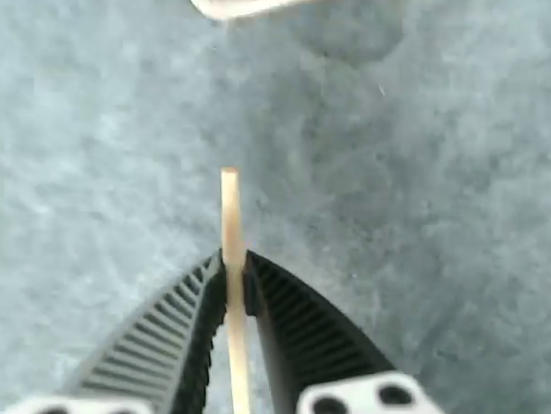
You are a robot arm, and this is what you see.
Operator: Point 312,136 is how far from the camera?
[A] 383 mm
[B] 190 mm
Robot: B
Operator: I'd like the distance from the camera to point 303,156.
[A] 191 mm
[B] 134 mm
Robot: A
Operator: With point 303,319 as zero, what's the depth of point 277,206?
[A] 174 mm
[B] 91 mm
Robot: B
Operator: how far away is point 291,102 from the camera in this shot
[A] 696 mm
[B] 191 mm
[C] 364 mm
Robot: B
